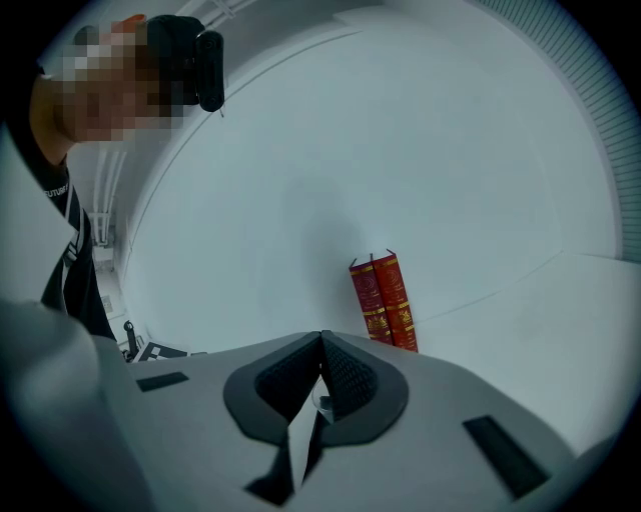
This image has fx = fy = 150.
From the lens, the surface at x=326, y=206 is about 47.1 centimetres away.
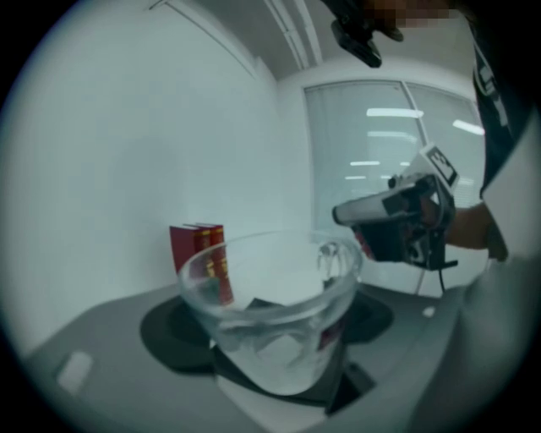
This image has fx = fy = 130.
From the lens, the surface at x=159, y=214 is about 31.5 centimetres away.
